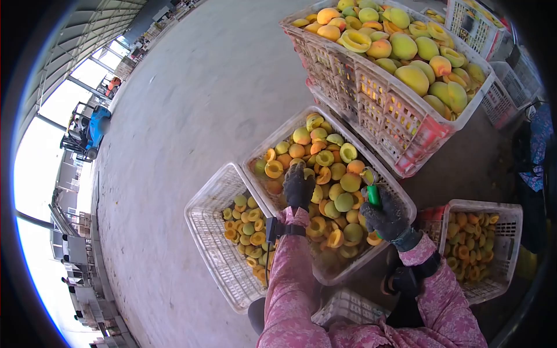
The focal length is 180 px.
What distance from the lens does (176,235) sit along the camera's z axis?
3.535ft

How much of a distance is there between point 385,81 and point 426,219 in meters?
0.56

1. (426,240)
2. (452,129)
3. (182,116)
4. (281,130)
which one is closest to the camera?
(452,129)

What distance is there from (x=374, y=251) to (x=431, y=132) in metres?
0.37

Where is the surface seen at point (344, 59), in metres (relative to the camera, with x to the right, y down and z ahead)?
(0.119, -0.246, 0.291)

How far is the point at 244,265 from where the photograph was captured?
798 millimetres

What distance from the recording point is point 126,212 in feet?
5.08

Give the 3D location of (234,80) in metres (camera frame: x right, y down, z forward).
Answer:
(-0.427, -0.813, 1.251)

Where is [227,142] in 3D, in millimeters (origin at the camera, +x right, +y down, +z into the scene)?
(-383, -238, 1082)

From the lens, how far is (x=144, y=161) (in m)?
1.56

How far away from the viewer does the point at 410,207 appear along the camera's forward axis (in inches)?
17.03

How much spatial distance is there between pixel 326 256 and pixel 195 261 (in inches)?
34.42

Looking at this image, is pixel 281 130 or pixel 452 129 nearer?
pixel 452 129

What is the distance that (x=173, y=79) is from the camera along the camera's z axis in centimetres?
177.3

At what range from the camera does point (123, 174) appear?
185.1 cm

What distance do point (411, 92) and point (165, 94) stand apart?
2634 mm

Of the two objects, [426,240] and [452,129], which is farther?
[426,240]

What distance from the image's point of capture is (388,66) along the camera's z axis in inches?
9.42

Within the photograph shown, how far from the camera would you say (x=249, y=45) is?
1.34 m

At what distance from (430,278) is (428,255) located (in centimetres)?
5.2

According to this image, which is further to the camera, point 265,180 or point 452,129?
point 265,180

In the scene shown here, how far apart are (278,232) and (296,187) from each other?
0.14 metres

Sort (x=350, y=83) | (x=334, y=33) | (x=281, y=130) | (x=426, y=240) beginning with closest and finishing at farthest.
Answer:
(x=426, y=240) → (x=334, y=33) → (x=350, y=83) → (x=281, y=130)
